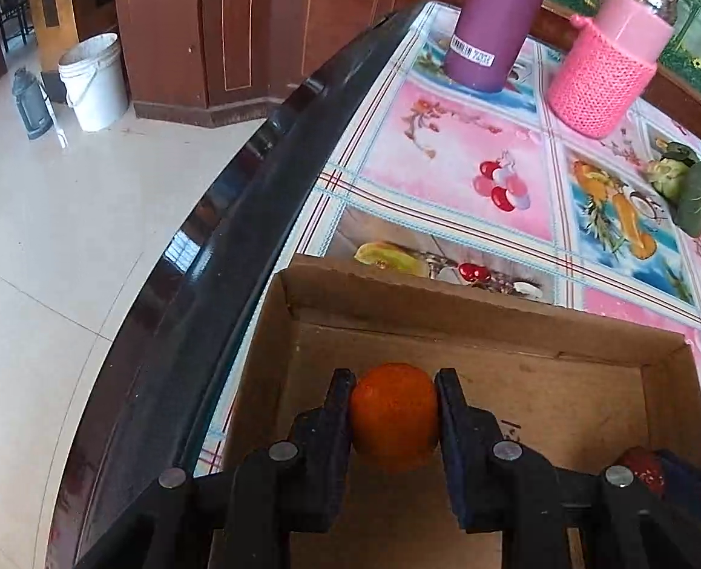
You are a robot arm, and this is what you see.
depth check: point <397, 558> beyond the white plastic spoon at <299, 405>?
This image doesn't seem to have a white plastic spoon in it.
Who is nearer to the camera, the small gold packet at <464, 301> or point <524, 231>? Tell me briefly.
The camera can't see the small gold packet from here.
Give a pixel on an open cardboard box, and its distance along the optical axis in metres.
<483, 323>, 0.14 m
